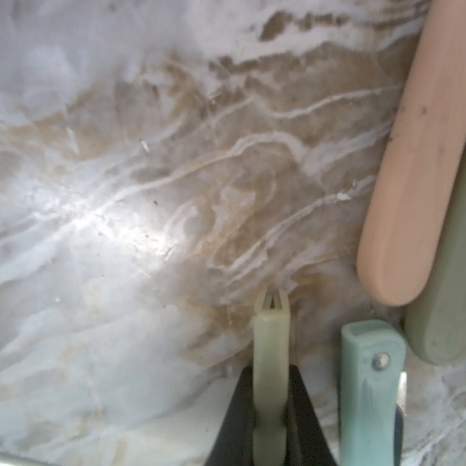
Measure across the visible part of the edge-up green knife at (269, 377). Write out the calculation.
Physical span ~ 1.0 cm
Edge pixels: (252, 377), (288, 377)
Span in pixels = 288 - 252 = 36 px
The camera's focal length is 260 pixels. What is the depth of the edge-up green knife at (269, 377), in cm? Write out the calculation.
Depth = focal length * physical span / span in pixels = 260 * 1.0 / 36 = 7.2 cm
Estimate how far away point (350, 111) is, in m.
0.08
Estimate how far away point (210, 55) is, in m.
0.07
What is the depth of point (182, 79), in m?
0.07
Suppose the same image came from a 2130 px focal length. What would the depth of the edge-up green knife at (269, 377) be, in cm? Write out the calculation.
Depth = focal length * physical span / span in pixels = 2130 * 1.0 / 36 = 59.2 cm
